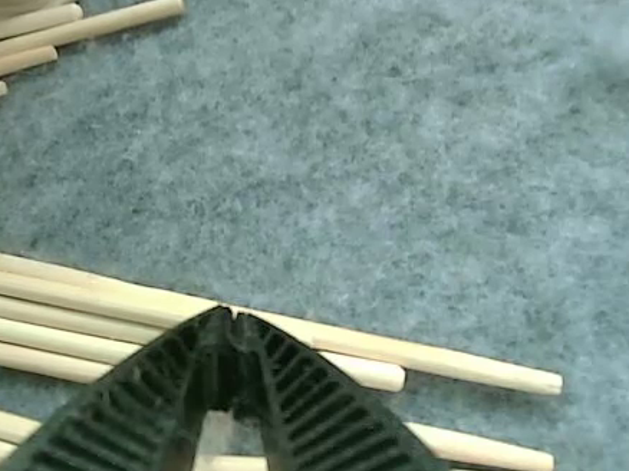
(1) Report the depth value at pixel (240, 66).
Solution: Depth: 17.9 cm.
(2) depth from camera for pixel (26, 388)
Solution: The camera is 15.8 cm from pixel (26, 388).
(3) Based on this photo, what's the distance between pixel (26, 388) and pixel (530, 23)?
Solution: Just about 15.8 cm.
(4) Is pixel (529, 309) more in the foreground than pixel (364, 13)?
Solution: Yep
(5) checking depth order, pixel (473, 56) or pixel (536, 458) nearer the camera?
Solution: Pixel (536, 458) sits closer.
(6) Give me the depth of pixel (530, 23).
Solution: I'd say 17.1 cm.
